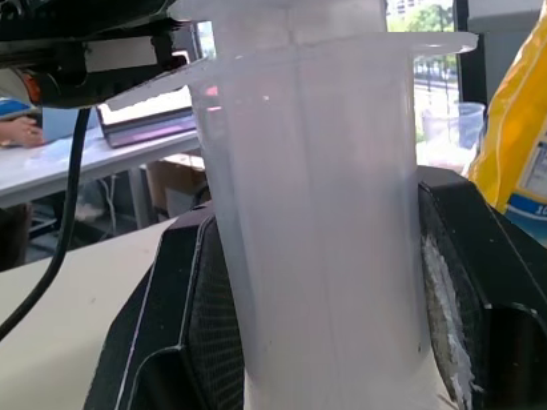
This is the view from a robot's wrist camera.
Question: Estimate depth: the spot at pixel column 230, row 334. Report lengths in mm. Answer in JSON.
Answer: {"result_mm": 81}

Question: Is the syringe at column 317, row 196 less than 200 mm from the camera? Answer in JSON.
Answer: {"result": true}

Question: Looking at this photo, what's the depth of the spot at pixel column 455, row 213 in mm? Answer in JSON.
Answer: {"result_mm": 72}

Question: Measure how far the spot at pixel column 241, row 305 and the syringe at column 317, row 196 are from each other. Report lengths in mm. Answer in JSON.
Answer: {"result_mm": 22}

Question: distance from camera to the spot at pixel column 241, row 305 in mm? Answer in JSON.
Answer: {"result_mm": 84}

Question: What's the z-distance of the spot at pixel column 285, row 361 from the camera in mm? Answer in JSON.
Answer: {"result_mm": 86}

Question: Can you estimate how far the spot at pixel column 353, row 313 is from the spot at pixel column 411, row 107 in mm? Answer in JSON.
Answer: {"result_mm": 33}

